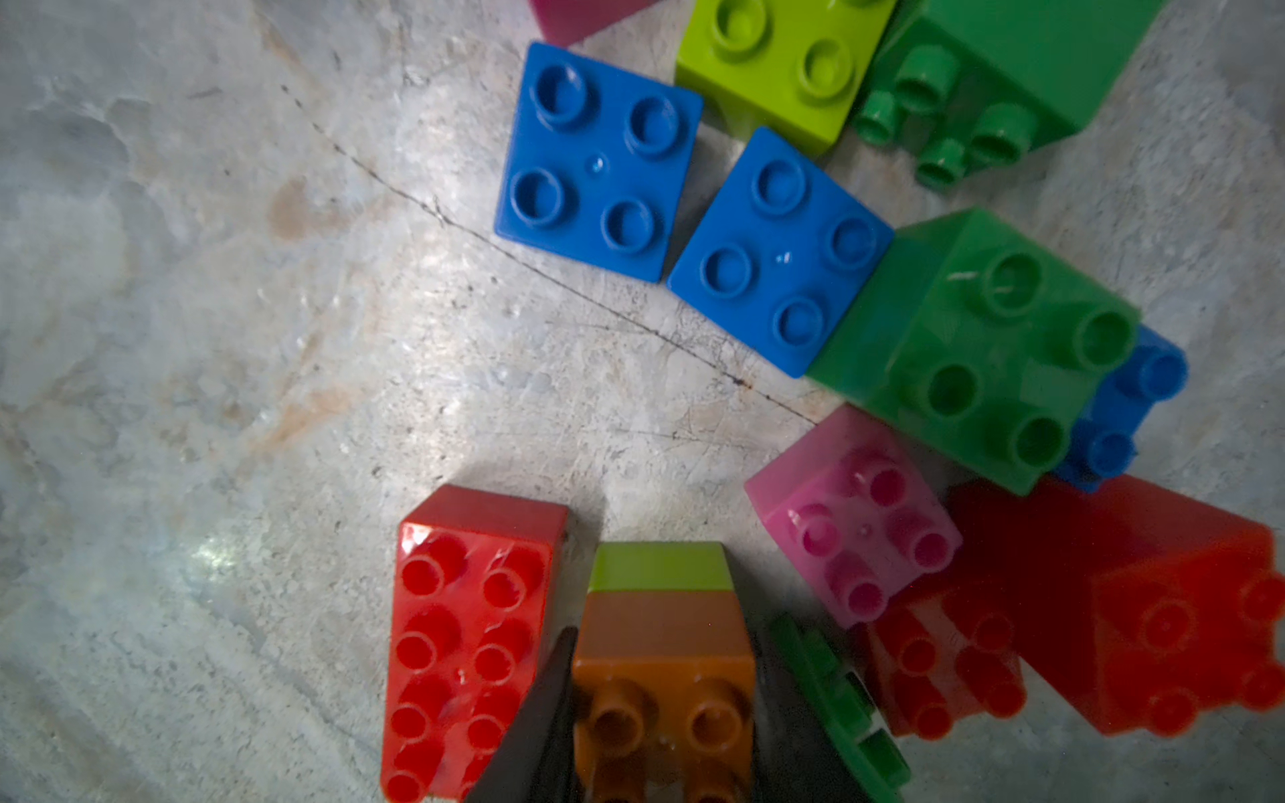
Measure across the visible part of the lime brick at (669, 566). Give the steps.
Real span ≈ 3.1 cm
Opposite edges: (593, 567), (728, 566)
Span in pixels = √((728 - 593)² + (567 - 566)²) = 135 px
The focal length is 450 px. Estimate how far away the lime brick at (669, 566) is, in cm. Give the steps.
Depth = focal length · real span / span in pixels = 450 · 3.1 / 135 = 10.3 cm
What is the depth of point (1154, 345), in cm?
8.6
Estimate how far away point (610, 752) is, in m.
0.07
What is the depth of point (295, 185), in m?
0.09
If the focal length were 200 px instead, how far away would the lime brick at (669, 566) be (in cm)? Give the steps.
Depth = focal length · real span / span in pixels = 200 · 3.1 / 135 = 4.6 cm
